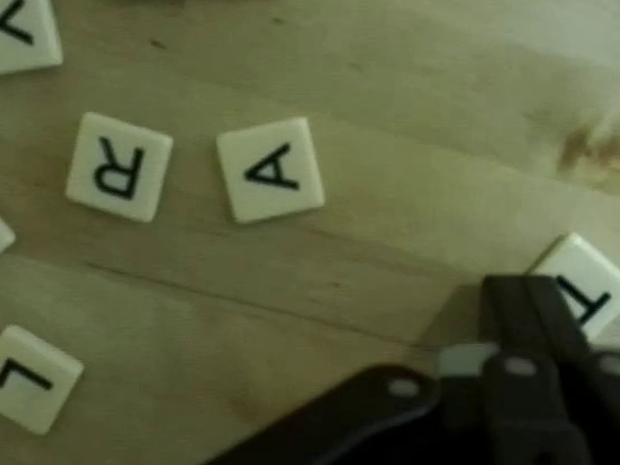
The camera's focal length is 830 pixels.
**Looking at the tile @ <270, 170>, how wide is it? Answer in metres.**
0.020 m.

